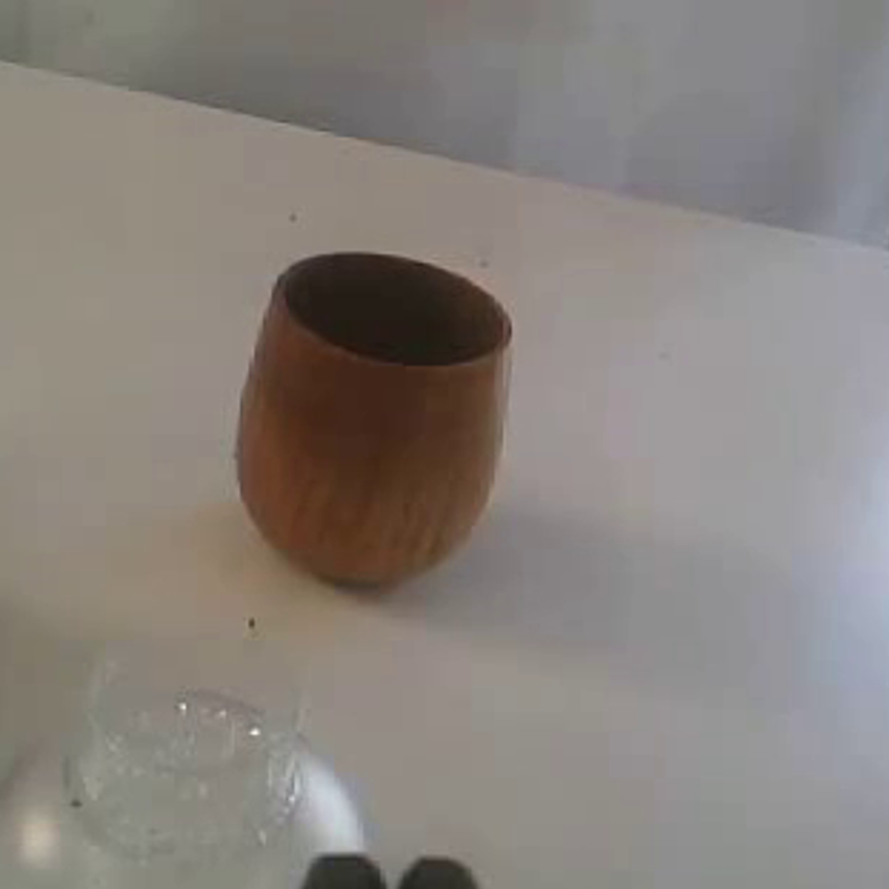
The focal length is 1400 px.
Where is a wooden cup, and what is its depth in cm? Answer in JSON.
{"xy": [375, 384], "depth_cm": 36.5}
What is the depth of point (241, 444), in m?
0.411
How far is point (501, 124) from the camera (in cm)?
74.8
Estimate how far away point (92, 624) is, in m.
0.387
